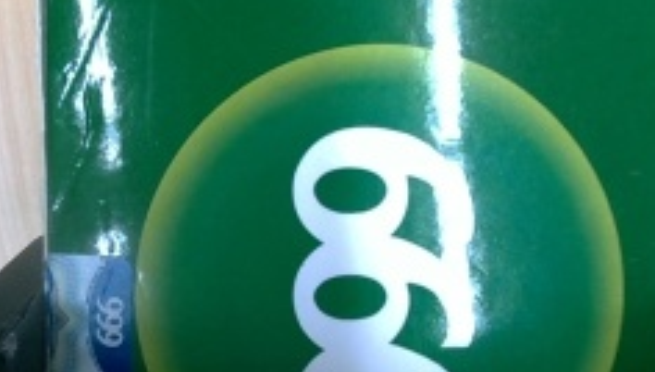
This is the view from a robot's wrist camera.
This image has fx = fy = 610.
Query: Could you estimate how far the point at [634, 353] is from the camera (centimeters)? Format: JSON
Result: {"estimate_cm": 7.3}
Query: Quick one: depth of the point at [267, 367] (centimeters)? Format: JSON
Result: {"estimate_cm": 6.9}
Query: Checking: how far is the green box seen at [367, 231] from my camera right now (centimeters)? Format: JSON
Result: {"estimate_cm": 7.0}
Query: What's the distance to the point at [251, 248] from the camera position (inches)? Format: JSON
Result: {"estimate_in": 2.7}
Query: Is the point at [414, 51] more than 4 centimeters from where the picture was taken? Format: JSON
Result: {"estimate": true}
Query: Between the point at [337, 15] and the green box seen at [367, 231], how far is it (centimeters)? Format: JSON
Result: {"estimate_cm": 2.5}
